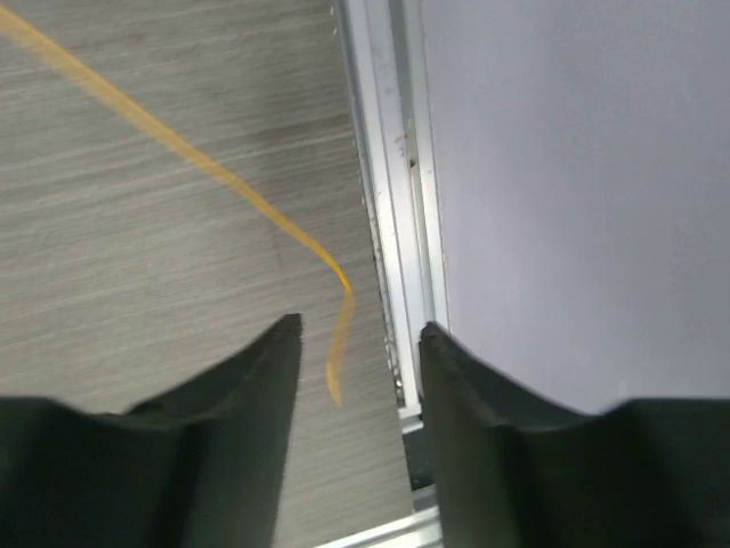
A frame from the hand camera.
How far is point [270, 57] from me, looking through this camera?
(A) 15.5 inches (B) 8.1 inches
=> B
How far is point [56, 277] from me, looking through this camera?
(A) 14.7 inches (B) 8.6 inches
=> B
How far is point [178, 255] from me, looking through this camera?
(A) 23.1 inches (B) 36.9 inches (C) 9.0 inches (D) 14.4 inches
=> C
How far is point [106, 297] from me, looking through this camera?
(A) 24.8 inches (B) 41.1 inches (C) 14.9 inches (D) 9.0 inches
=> D
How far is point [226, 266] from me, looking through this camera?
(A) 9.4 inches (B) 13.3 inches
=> A
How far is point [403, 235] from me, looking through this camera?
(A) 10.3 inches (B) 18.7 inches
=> A
